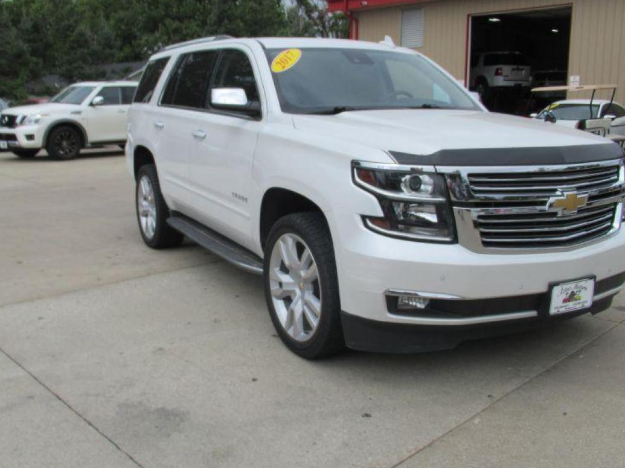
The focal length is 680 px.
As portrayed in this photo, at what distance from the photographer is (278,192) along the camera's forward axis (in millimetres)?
4229

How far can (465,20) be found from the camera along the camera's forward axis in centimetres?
2187

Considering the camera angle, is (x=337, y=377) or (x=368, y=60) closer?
(x=337, y=377)

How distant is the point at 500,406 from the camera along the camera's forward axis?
11.5 feet

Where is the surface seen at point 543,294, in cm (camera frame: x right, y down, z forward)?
(118, 31, 347)

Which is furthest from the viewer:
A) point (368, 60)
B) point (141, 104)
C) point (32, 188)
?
point (32, 188)

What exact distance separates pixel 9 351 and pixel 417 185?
2666 millimetres

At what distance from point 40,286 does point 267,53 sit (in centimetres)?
261

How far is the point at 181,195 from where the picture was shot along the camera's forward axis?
5.72 m

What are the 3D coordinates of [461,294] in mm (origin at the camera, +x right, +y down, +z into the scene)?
(718, 289, 3291)

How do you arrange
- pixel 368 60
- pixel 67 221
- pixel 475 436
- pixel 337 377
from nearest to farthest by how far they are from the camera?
1. pixel 475 436
2. pixel 337 377
3. pixel 368 60
4. pixel 67 221

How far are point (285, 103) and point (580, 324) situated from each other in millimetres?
2498

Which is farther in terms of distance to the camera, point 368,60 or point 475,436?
point 368,60

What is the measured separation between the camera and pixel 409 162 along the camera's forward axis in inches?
131

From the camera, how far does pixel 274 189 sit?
13.9 feet

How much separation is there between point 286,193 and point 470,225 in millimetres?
1278

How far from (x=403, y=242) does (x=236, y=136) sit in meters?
1.83

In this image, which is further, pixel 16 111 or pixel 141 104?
pixel 16 111

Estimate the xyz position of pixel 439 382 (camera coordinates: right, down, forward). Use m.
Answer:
(0.70, 0.82, 3.77)

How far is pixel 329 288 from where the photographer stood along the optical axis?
3628 millimetres

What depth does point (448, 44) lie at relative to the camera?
22.5m

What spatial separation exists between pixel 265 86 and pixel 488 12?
18.8 metres

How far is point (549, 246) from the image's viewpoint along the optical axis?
11.6 feet
